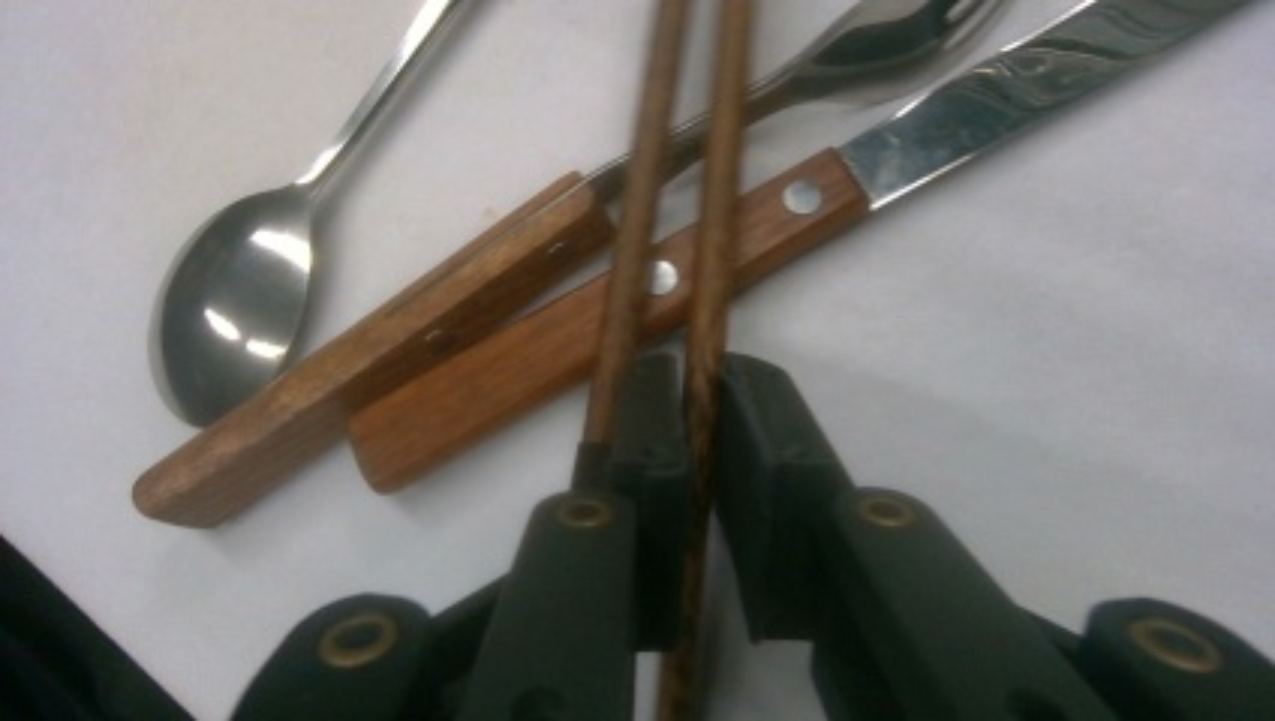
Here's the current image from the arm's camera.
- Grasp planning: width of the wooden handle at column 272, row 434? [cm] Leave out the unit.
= 1.3
